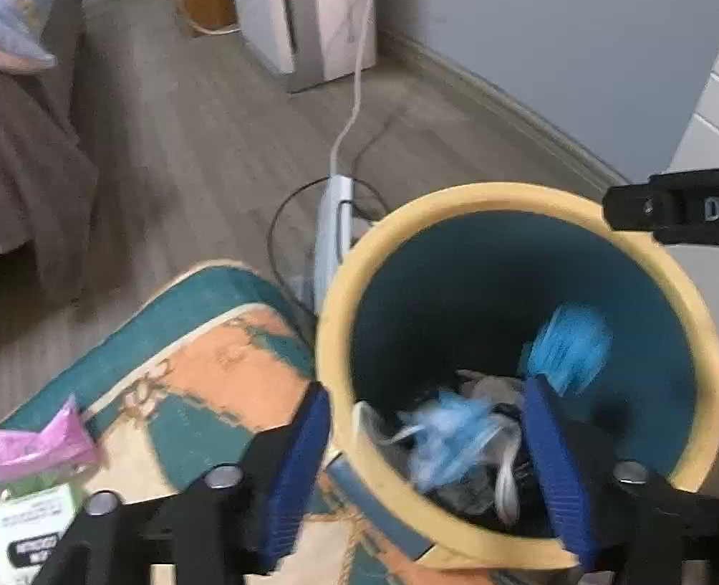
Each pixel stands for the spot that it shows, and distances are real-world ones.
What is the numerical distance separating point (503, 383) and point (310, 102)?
2.410 ft

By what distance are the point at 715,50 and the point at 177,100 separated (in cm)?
111.3

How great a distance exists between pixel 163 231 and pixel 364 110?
0.462 meters

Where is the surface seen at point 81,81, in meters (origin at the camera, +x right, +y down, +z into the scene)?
(-1.021, -0.714, 1.202)

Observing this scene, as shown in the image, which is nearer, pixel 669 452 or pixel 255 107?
pixel 669 452

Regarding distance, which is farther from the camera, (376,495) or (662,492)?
(376,495)

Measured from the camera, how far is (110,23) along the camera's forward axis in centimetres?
163.1

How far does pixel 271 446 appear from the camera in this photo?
91 millimetres

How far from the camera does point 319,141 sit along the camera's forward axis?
0.799m

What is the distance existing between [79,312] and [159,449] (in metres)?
0.510

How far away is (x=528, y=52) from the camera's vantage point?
617 millimetres

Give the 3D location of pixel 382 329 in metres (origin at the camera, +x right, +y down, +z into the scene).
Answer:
(0.016, 0.026, 0.308)

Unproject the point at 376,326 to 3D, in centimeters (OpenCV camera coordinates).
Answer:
(1.1, 2.3, 29.7)

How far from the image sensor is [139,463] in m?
0.249

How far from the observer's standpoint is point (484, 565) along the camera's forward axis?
6.88 inches

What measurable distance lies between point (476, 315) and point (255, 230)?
41.5cm

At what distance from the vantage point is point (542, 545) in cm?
17.3

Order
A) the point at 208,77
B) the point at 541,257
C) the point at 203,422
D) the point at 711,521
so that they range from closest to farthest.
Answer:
the point at 711,521, the point at 203,422, the point at 541,257, the point at 208,77

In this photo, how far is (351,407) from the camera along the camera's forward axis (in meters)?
0.222

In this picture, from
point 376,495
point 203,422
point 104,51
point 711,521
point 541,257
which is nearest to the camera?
point 711,521

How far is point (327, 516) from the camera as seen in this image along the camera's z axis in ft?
0.715

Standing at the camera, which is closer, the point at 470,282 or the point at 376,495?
the point at 376,495

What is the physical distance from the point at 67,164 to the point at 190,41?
0.850 metres
